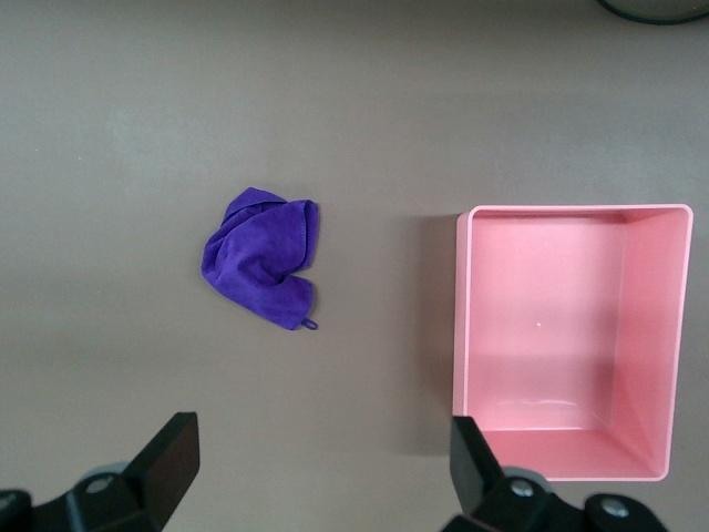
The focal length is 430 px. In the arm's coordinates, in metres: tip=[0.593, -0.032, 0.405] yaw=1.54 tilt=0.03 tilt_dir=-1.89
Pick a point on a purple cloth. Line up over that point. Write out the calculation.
Purple cloth: pixel (264, 241)
Going straight down, the gripper lands at: (353, 279)
Gap right in the image ~ -0.108 m
Gap up in the image ~ 0.054 m
Image right, in the arm's axes = (cos(yaw), sin(yaw)) = (cos(1.54), sin(1.54)) = (0.031, 1.000)
Image up, in the arm's axes = (-sin(yaw), cos(yaw)) = (-1.000, 0.031)
Move = gap right * image right + gap up * image up = -0.108 * (0.031, 1.000) + 0.054 * (-1.000, 0.031) = (-0.057, -0.106) m
New position = tip + move = (0.593, -0.032) + (-0.057, -0.106) = (0.536, -0.138) m
Length of the move = sqrt((-0.057)**2 + (-0.106)**2) = 0.120 m
Lined up before the move (within 0.02 m)? 0.120 >= 0.02, so no
